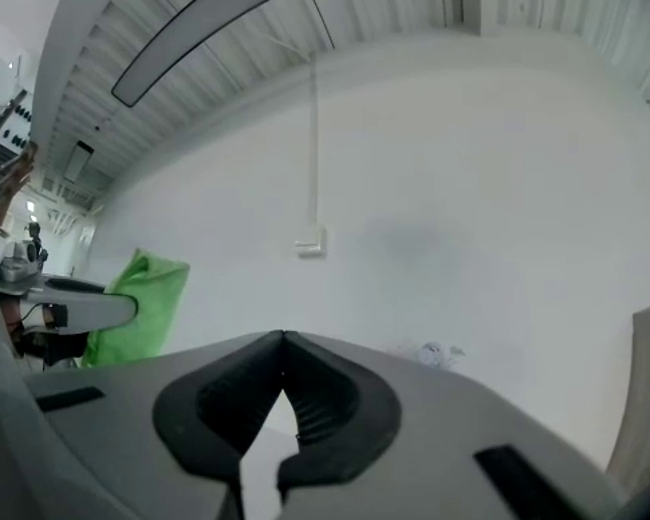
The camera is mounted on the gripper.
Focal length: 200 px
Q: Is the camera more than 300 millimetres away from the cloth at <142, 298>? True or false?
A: false
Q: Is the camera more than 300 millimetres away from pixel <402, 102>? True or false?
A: true
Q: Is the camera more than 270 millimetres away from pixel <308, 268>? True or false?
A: true
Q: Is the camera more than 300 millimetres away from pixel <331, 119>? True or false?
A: true
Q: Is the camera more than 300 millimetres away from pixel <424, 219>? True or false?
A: true
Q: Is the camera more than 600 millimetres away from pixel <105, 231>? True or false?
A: true
